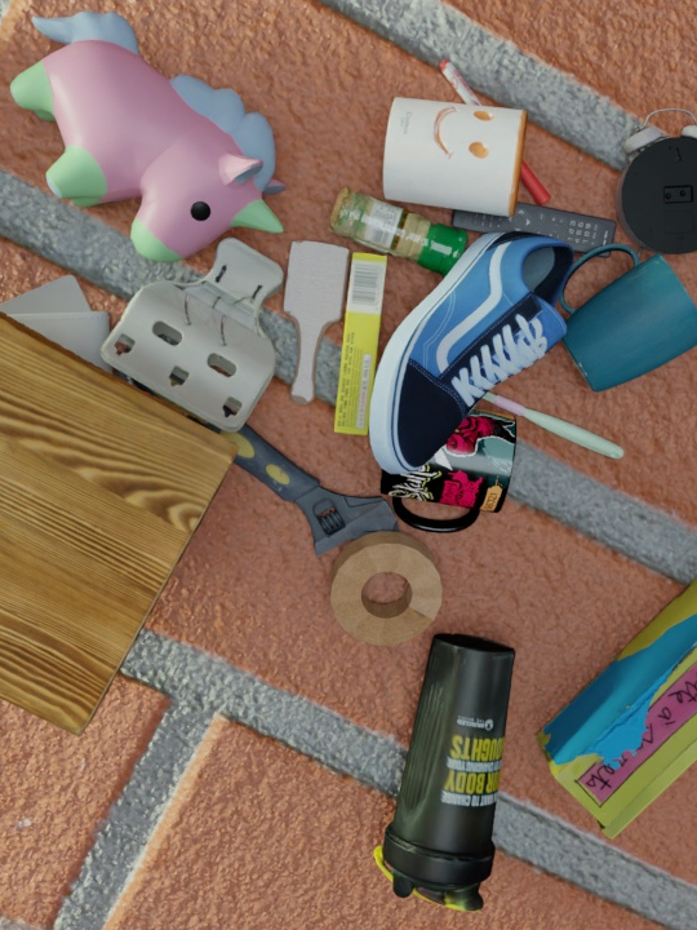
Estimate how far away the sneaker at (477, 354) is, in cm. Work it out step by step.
Edges: (369, 434), (571, 248)
Actual size parallel to the image plane ≈ 21.0 cm
Size in pixels = √((571 - 369)² + (434 - 248)²) = 275 px
Focal length ≈ 1180 px
Depth = focal length · actual size / size in pixels = 1180 · 21.0 / 275 = 90.1 cm
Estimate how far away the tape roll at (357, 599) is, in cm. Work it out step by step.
Edges: (386, 531), (386, 645)
Actual size parallel to the image plane ≈ 9.6 cm
Size in pixels = 645 - 531 = 114 px
Depth = focal length · actual size / size in pixels = 1180 · 9.6 / 114 = 99.4 cm
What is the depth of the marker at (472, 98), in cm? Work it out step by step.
Edges: (441, 62), (547, 204)
Actual size parallel to the image plane ≈ 14.7 cm
Size in pixels = √((547 - 441)² + (204 - 62)²) = 177 px
Depth = focal length · actual size / size in pixels = 1180 · 14.7 / 177 = 98.0 cm
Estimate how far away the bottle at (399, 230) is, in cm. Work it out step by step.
Edges: (332, 207), (461, 255)
Actual size parallel to the image plane ≈ 11.2 cm
Size in pixels = √((461 - 332)² + (255 - 207)²) = 138 px
Depth = focal length · actual size / size in pixels = 1180 · 11.2 / 138 = 95.8 cm
